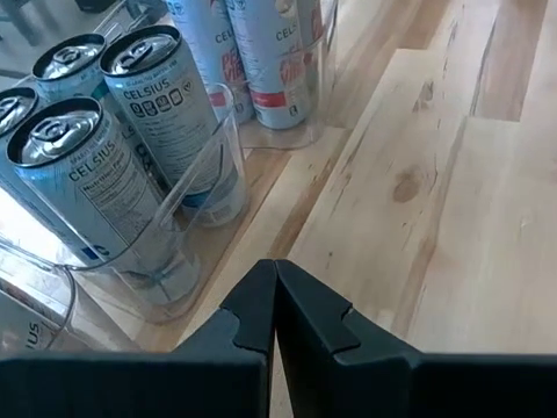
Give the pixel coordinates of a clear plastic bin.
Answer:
(183, 196)

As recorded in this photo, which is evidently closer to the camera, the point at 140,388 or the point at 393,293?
the point at 140,388

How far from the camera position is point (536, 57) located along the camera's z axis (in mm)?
390

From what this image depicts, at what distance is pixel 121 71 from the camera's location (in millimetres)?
216

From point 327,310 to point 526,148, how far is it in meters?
0.324

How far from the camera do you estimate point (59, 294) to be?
12.33 inches

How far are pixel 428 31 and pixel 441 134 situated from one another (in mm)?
173

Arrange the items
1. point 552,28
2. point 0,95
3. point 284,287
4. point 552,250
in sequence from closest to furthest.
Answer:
1. point 284,287
2. point 0,95
3. point 552,250
4. point 552,28

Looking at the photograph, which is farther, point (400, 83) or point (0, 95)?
point (400, 83)

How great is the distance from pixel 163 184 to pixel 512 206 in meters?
0.261

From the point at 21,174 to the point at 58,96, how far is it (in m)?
0.072

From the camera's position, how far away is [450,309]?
0.256 meters

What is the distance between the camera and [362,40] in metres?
0.469

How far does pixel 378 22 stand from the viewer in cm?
48.6

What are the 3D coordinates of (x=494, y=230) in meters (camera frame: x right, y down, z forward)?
(0.155, 0.016, 0.285)

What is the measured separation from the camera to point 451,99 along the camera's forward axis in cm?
37.6

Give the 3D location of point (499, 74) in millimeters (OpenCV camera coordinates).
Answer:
(214, -130, 384)

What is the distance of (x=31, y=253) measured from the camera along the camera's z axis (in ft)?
1.106
